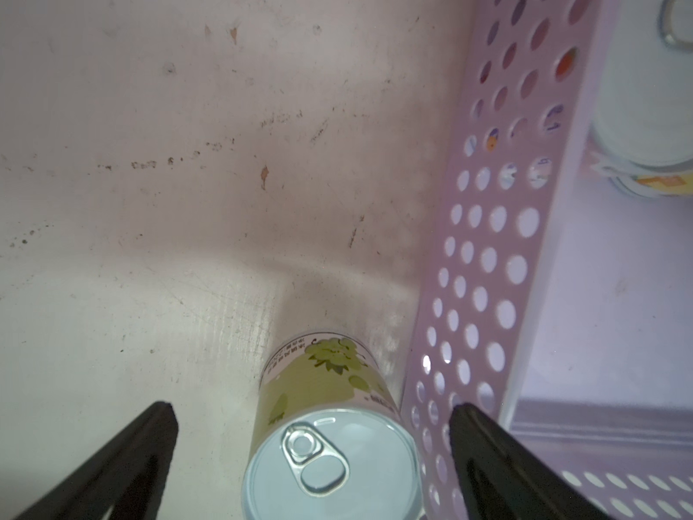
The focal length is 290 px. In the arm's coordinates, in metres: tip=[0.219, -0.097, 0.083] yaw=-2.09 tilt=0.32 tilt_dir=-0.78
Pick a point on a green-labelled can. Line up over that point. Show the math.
Green-labelled can: pixel (326, 395)
Where the gripper would land: (300, 328)
Offset right in the picture ≈ 0.007 m
Offset up in the picture ≈ -0.005 m
Picture right, in the arm's axes = (cos(yaw), sin(yaw)) = (cos(-2.09), sin(-2.09)) = (-0.496, -0.868)
Picture up, in the arm's axes = (-sin(yaw), cos(yaw)) = (0.868, -0.496)
Move = offset right × picture right + offset up × picture up = 0.007 × (-0.496, -0.868) + (-0.005) × (0.868, -0.496) = (-0.008, -0.004) m
Target = tip + move = (0.219, -0.097) + (-0.008, -0.004) = (0.211, -0.101) m
Distance to move = √((-0.008)² + (-0.004)²) = 0.009 m
Lined up before the move (within 0.02 m)? 0.009 < 0.02, so yes
